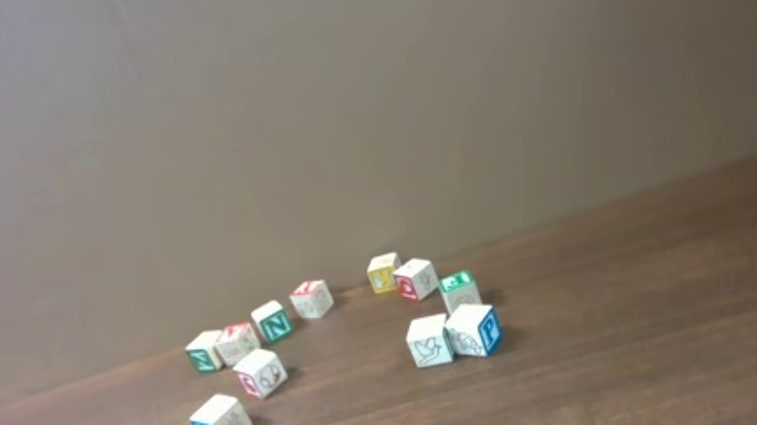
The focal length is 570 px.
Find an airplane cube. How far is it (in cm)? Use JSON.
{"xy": [471, 324], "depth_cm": 43.7}
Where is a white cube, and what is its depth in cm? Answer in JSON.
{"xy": [222, 424], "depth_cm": 44.4}
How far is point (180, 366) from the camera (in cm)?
62.0
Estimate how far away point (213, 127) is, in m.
0.570
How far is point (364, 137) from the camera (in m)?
0.581
